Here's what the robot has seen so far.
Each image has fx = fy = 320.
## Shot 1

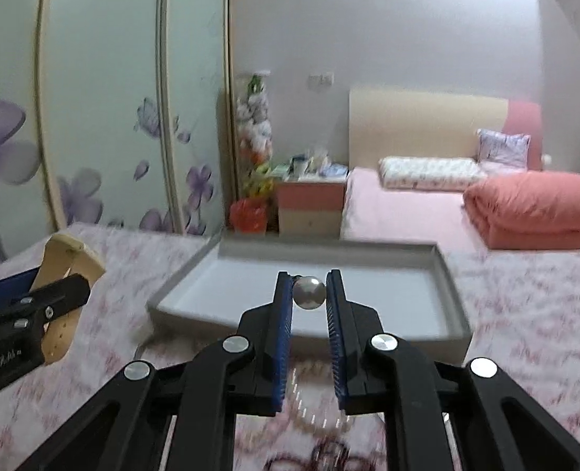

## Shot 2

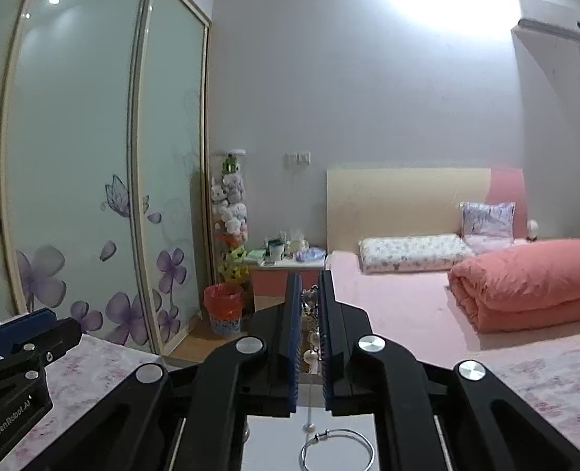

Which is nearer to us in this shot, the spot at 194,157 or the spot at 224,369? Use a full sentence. When the spot at 194,157 and the spot at 224,369 are compared by distance to the camera, the closer is the spot at 224,369.
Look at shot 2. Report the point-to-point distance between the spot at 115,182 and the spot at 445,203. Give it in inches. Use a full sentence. From the spot at 115,182 to the spot at 445,203 it is 77.7 in.
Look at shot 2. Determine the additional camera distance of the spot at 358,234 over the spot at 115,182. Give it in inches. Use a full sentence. Seen from the camera, the spot at 358,234 lies further off than the spot at 115,182 by about 30.2 in.
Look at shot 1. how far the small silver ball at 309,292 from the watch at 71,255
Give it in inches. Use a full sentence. Going straight from the small silver ball at 309,292 to the watch at 71,255 covers 5.4 in.
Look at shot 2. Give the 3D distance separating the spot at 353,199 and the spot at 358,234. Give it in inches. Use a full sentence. The distance from the spot at 353,199 to the spot at 358,234 is 9.4 in.
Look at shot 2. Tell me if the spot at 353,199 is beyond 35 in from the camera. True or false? true
